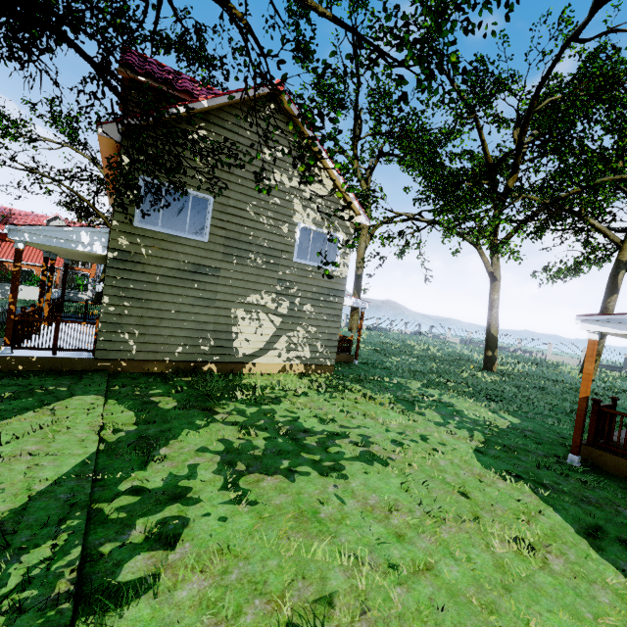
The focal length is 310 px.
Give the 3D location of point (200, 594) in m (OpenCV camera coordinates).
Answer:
(-0.97, 2.40, 2.68)

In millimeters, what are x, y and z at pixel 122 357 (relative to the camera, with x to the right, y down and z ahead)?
(-5342, 1222, 8789)

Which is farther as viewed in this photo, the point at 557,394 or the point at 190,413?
the point at 557,394

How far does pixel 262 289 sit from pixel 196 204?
330 centimetres

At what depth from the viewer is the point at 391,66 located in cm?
456

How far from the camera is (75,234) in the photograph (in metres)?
8.02

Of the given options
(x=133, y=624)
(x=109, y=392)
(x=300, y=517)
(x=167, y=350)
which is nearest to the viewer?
(x=133, y=624)

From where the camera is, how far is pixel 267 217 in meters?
10.6

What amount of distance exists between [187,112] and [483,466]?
8.86 metres

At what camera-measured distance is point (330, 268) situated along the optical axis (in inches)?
478

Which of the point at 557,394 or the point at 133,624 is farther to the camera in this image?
the point at 557,394

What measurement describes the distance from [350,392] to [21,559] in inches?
326

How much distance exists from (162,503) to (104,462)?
1307 mm

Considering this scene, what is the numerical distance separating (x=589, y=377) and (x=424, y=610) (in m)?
6.31

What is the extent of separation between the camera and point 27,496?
3.50 metres

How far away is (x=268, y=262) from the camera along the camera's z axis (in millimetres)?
10805

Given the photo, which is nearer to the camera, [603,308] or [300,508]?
[300,508]

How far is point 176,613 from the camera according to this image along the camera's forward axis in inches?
98.0

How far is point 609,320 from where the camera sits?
6402 millimetres

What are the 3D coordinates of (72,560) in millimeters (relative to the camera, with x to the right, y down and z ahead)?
(-2141, 2193, 2779)

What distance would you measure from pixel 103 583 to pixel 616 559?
566cm

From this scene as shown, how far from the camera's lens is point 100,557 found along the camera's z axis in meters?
2.89

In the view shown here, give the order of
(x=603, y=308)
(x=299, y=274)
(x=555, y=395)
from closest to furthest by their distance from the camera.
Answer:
(x=299, y=274), (x=555, y=395), (x=603, y=308)
